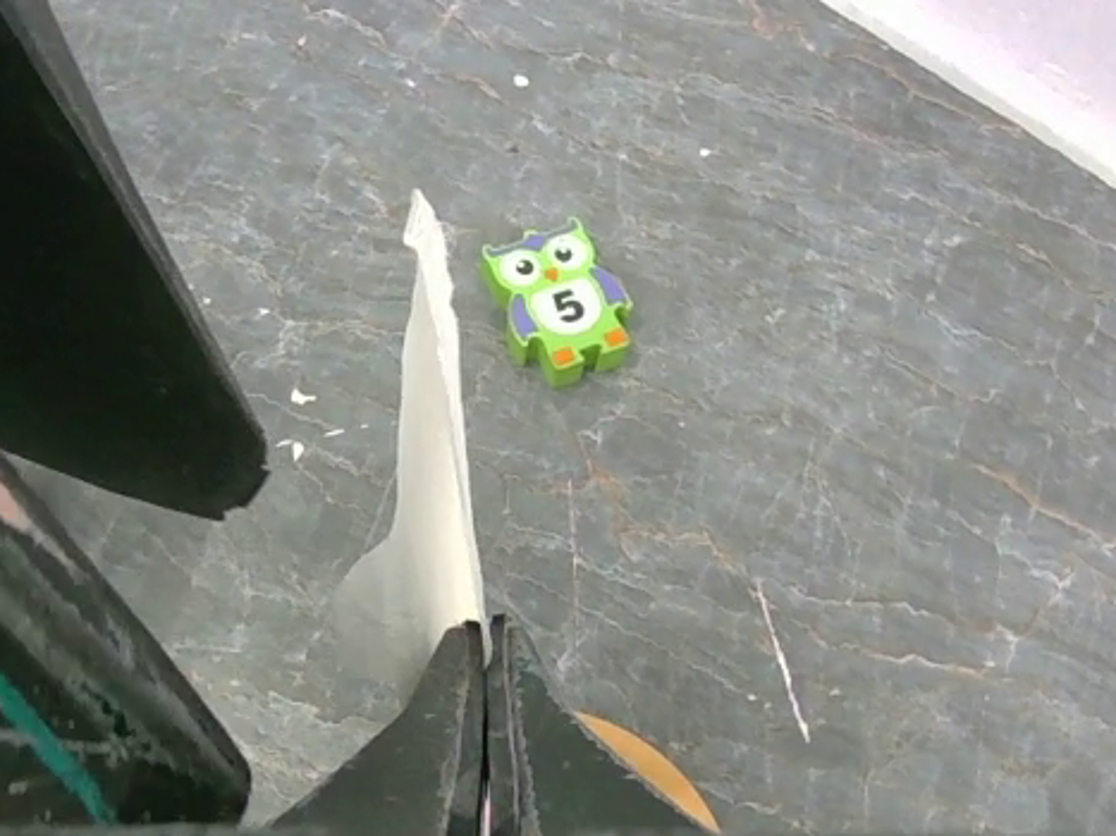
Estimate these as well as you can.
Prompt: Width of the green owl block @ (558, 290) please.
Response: Around 2.0 inches, I'd say.

